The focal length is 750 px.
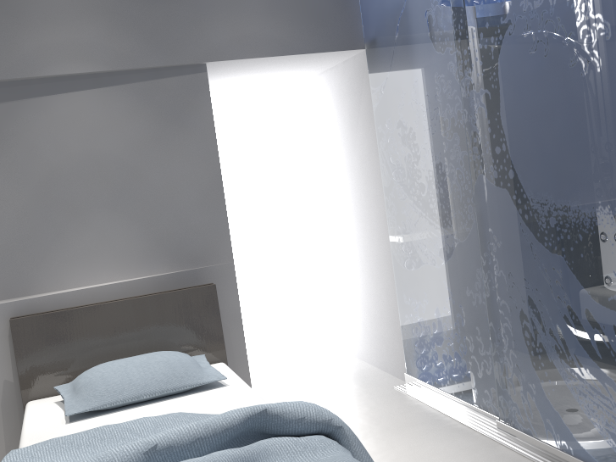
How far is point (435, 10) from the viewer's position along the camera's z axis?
3556 mm

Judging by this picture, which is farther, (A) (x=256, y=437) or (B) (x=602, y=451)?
(B) (x=602, y=451)

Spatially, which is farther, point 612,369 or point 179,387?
point 179,387

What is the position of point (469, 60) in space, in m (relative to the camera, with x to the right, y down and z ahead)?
(0.70, -0.74, 3.30)

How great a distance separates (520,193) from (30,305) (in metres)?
2.39

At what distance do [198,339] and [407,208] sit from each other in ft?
4.38

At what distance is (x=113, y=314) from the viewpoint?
148 inches

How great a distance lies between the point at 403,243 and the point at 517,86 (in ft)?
4.72

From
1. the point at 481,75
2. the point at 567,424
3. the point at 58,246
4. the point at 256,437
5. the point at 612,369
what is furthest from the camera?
the point at 58,246

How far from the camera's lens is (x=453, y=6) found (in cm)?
336

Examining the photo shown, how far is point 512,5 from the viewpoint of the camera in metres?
2.96

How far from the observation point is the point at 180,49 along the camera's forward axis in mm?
4008

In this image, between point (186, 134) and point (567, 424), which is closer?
point (567, 424)

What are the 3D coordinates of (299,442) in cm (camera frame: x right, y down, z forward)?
(-3, 66, 235)

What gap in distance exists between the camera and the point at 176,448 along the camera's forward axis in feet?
7.58

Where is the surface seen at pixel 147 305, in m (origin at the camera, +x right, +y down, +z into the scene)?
(-0.82, 0.38, 3.80)

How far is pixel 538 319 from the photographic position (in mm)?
3112

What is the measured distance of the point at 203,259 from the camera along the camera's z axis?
4.11 m

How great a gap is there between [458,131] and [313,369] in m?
2.26

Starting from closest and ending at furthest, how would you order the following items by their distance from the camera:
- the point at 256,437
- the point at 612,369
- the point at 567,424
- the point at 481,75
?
the point at 256,437 → the point at 612,369 → the point at 567,424 → the point at 481,75

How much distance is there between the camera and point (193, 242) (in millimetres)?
4093

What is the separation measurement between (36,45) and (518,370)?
9.18 ft

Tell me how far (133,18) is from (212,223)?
1.16 meters
